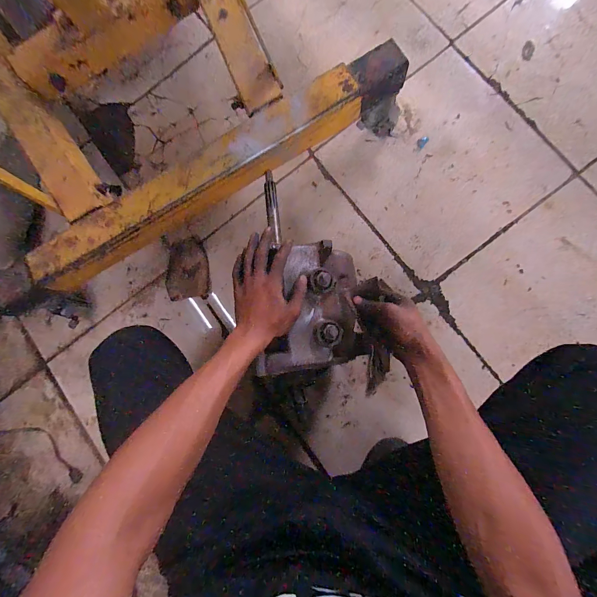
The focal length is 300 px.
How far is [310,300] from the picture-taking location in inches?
18.21

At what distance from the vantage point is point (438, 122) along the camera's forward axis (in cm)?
67.0

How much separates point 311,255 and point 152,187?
327 millimetres

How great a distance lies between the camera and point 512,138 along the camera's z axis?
0.649 metres

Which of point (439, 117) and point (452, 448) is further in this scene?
point (439, 117)

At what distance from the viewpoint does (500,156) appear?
25.46 inches

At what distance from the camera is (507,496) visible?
29.5 centimetres

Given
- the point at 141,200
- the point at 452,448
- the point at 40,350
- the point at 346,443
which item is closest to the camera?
the point at 452,448

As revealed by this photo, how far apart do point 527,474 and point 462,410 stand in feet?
1.612

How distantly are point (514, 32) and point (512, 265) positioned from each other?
20.35 inches

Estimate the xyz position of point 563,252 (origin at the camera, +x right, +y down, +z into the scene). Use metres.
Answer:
(0.539, -0.093, 0.608)

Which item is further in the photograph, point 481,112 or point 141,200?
point 481,112

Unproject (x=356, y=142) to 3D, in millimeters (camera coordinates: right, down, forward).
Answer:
(135, -362, 698)

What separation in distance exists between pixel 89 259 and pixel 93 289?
0.162m

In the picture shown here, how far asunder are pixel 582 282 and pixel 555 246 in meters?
0.087

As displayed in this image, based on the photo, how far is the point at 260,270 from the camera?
442 millimetres

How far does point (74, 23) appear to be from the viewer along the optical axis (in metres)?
0.601

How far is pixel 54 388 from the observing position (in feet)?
2.348

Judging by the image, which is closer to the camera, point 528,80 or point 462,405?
point 462,405

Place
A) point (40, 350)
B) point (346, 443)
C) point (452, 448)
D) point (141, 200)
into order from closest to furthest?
1. point (452, 448)
2. point (141, 200)
3. point (346, 443)
4. point (40, 350)

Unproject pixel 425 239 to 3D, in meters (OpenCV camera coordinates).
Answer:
(0.275, -0.127, 0.649)

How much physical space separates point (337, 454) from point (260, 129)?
65.5 cm

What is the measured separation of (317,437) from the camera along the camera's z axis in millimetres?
623
